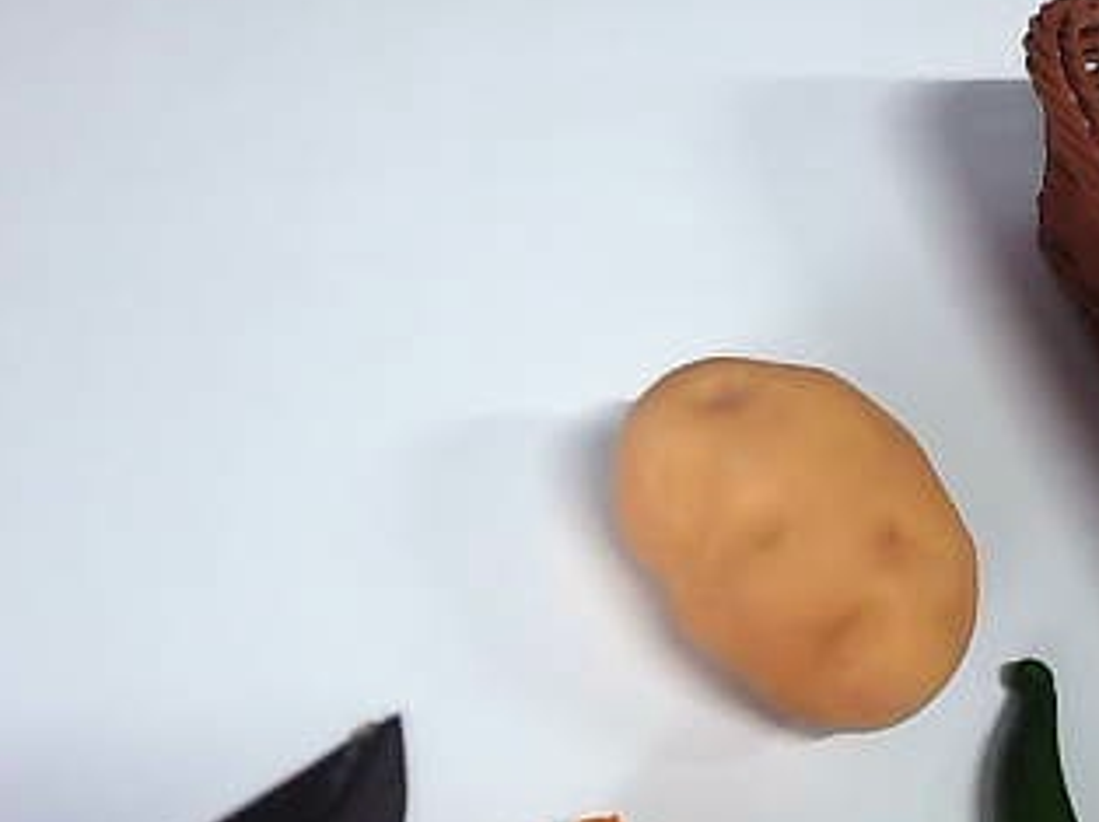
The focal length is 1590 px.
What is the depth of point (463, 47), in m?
0.44
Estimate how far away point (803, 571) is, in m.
0.32
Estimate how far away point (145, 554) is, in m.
0.33
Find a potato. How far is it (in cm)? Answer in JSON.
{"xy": [792, 519], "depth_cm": 32.4}
